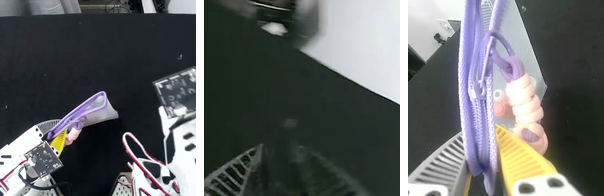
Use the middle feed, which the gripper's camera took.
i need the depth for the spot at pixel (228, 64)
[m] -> It's about 0.472 metres away.
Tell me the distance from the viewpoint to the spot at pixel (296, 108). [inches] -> Approximately 20.1 inches.
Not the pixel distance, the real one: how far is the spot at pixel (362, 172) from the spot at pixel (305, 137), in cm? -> About 11.9 centimetres, straight-line.
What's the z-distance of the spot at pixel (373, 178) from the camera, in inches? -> About 21.1 inches.
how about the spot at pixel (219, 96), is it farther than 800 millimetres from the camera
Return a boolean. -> false
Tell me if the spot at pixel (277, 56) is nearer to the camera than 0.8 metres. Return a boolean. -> true
